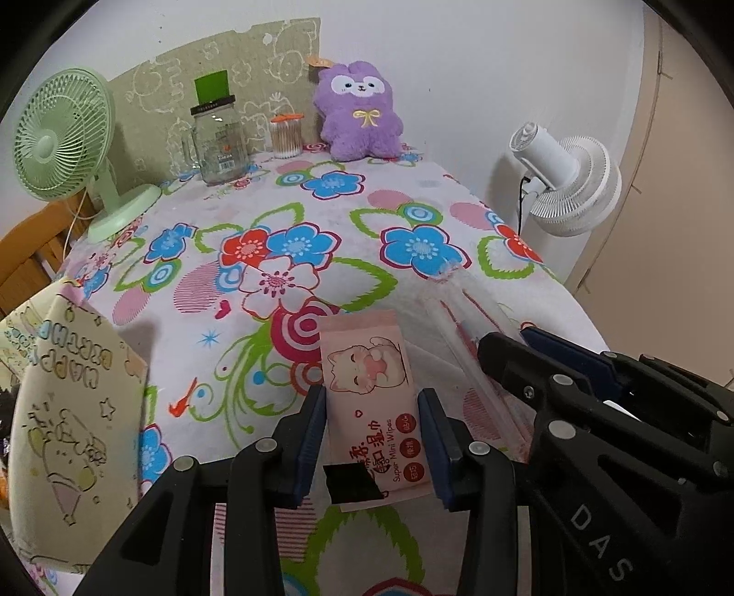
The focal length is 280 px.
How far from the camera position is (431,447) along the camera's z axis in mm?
89

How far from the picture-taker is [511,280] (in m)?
0.224

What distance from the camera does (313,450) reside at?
88 mm

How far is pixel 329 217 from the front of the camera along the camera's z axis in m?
0.278

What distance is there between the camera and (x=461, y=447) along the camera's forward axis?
0.077 meters

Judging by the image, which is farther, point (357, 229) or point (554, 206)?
point (554, 206)

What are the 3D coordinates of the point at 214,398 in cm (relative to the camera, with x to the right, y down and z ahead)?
(-9.7, 4.9, 15.4)

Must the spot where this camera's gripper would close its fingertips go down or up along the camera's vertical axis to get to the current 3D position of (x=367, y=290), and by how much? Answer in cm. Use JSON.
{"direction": "up", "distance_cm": 5.7}

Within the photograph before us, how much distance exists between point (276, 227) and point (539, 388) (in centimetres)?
27.1

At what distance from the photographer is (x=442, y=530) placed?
0.110 metres

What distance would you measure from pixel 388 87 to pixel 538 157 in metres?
0.340

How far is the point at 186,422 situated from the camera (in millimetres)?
141

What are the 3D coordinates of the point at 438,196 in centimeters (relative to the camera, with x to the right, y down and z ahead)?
(8.5, -15.4, 32.0)

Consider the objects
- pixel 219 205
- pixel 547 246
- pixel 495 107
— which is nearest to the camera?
pixel 219 205

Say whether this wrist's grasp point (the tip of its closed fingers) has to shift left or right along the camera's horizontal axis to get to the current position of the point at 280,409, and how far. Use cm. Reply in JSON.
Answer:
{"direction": "left", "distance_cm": 5.1}

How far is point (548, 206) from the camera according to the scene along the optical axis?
0.516 metres

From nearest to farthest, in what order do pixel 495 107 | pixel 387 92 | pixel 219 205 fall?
pixel 219 205
pixel 387 92
pixel 495 107

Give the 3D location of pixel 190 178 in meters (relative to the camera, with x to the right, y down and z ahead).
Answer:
(-0.339, -0.269, 0.405)

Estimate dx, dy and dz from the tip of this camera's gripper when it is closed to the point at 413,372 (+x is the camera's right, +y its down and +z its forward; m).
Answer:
(0.027, -0.003, 0.038)

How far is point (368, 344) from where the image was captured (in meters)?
0.133

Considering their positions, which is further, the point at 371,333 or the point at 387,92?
the point at 387,92

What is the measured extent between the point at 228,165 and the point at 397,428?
1.416ft

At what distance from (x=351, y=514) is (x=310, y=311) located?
0.445 feet

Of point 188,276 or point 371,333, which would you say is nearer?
point 371,333

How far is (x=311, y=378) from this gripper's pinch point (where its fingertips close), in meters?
0.050

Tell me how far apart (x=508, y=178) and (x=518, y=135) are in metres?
0.205

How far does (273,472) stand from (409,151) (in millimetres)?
521
